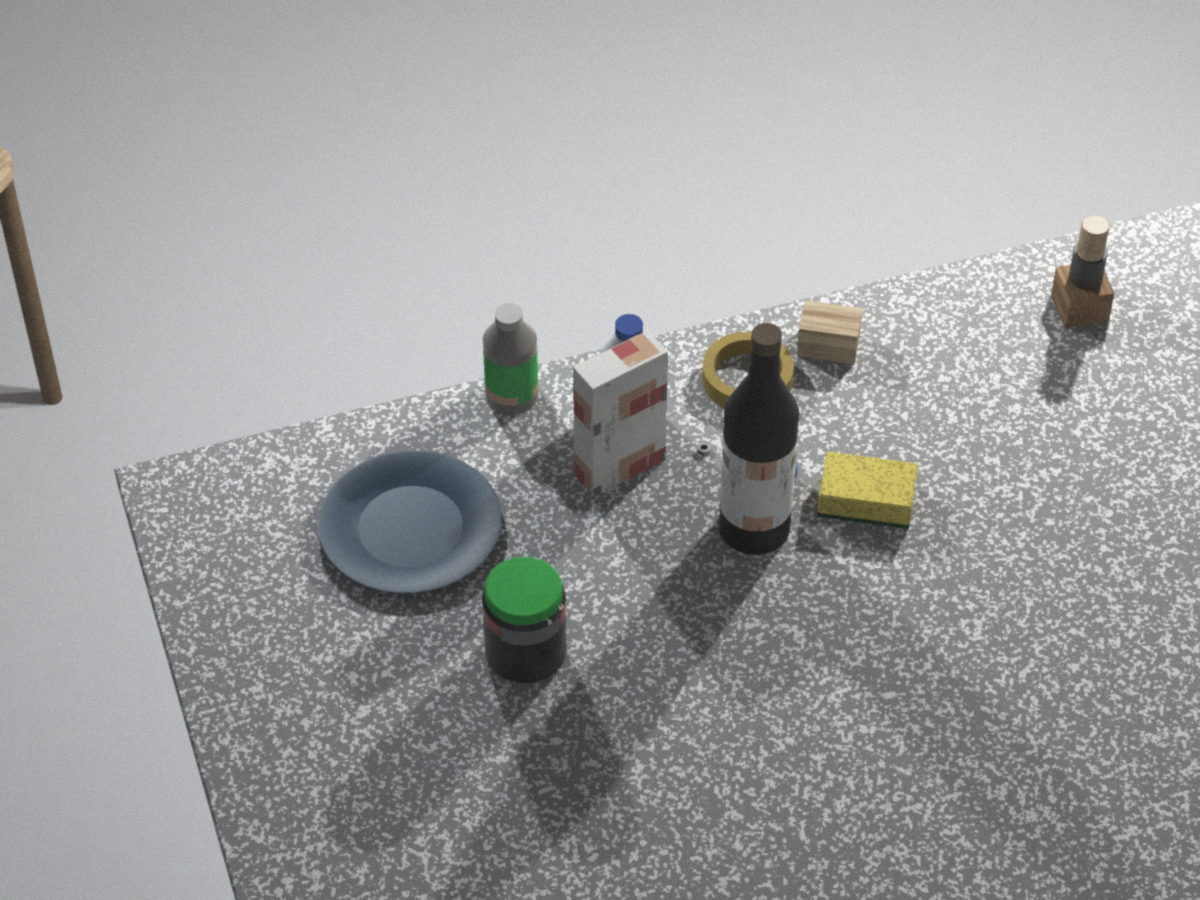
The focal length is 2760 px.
(1) If you measured straight from the bottle at (510, 362) to the spot at (212, 723) with a ruler, what would you get in meters? Return JSON.
Solution: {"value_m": 0.51}
(2) Depth-wise, the spot at (342, 303) or the bottle at (510, 362): which comes first? Return JSON.
Solution: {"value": "bottle at (510, 362)"}
(3) Could you estimate how far the cylinder at (1093, 238) is from the camera in meters? Return JSON.
Solution: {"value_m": 3.03}
(4) how far away is the block at (1081, 301) from the camera in this shot
Use meters. Return JSON.
Solution: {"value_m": 3.09}
